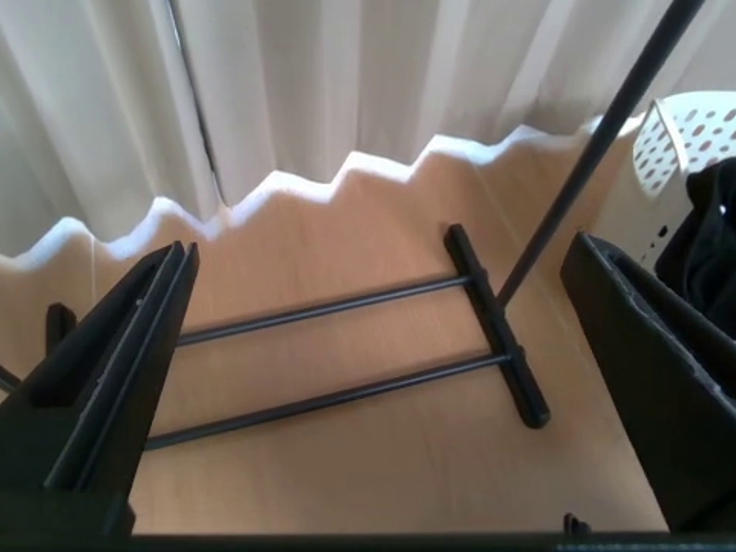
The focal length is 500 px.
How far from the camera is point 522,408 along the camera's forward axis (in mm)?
844

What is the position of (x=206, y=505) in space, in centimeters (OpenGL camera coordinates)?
(-24.5, -34.6, -74.0)

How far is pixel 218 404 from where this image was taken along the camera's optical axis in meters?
0.82

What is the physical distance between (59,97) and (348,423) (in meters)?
0.67

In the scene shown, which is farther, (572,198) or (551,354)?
(551,354)

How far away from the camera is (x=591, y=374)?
89.8 centimetres

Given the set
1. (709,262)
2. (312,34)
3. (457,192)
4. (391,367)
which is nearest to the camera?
(709,262)

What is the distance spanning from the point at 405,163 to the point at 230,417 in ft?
2.02

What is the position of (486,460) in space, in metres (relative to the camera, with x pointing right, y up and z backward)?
(0.188, -0.295, -0.808)

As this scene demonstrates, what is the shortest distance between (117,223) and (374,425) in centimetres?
60.9

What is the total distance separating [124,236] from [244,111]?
1.187 feet

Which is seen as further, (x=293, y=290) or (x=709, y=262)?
(x=293, y=290)

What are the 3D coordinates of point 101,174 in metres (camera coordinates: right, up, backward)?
(-0.461, 0.177, -0.840)

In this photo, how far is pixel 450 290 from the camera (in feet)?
3.19

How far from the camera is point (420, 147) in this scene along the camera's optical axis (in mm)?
1038

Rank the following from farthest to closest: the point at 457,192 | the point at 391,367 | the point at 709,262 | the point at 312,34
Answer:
the point at 457,192 → the point at 391,367 → the point at 312,34 → the point at 709,262

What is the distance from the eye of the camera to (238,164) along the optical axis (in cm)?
93.4

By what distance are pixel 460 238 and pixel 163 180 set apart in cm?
58.4

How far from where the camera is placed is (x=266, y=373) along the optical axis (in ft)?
2.81

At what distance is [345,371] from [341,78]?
50.9 cm

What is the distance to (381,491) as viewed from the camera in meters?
0.77

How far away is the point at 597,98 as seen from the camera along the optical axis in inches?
43.38

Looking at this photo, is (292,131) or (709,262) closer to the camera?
(709,262)
